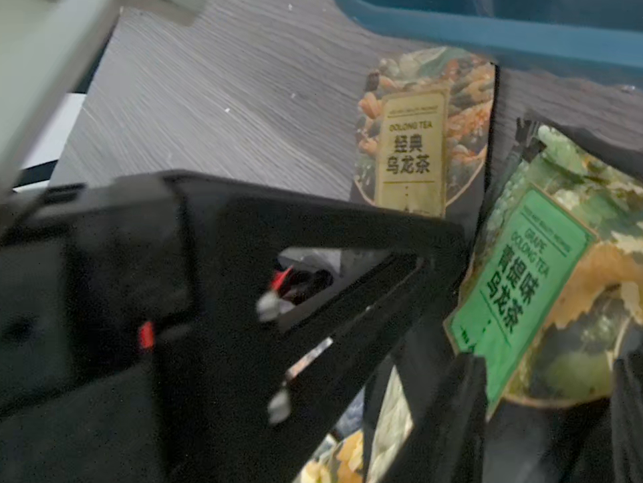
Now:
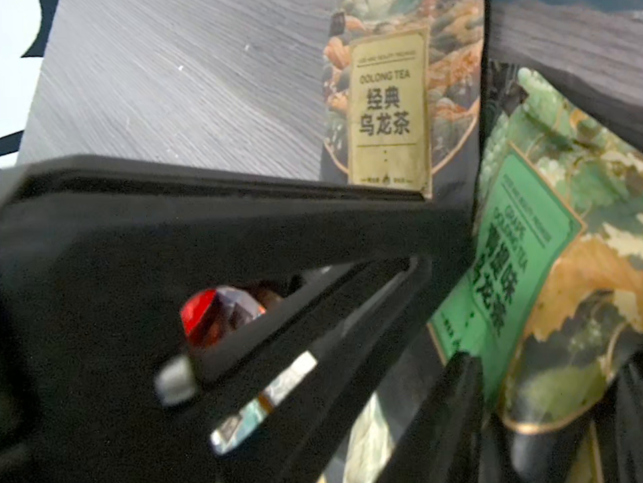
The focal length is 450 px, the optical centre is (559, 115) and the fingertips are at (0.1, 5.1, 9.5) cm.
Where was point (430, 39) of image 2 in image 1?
[449, 97]
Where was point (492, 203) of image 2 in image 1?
[510, 229]
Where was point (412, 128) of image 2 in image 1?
[431, 168]
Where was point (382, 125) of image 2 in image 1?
[406, 165]
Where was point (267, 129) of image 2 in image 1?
[306, 166]
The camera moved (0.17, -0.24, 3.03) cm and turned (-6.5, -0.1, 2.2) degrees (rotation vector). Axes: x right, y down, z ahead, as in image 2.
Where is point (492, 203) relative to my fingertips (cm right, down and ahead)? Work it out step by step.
Same point in image 1: (510, 229)
Lens distortion: small, but non-square pixels can throw off triangulation
Depth by eye ~ 10.5 cm
Right of the camera ~ -1.6 cm
Down from the camera ~ 1.9 cm
From the fingertips = (right, down, depth) - fingertips = (-1.6, 1.9, 10.5) - (0.1, 5.1, 9.5) = (-1.7, -3.2, 1.0) cm
Between the fingers? no
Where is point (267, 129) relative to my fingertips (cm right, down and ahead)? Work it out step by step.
Same point in image 1: (306, 166)
Lens distortion: small
Without the rotation = (306, 166) rotated by (6.5, 0.1, -2.2) degrees = (310, 124)
Parallax in x = 310 - 267 = 43 px
Pixels from centre = 310 - 559 = -249 px
Depth = (focal length * move right - pixels from centre * move ahead) / parallax = (450 * 0.17 - (-249) * 3.03) / 43 = (76.5 - (-754.47)) / 43 = 830.97 / 43 = 19.3 cm
Right of the camera = (x - centre x) * depth / focal length = (267 - 559) * 19.3 / 450 = -12.5 cm
Down from the camera = (y - centre y) * depth / focal length = (129 - 115) * 19.3 / 450 = 0.6 cm
From the fingertips = (right, down, depth) - fingertips = (-12.5, 0.6, 19.3) - (0.1, 5.1, 9.5) = (-12.6, -4.5, 9.8) cm
Between the fingers? no
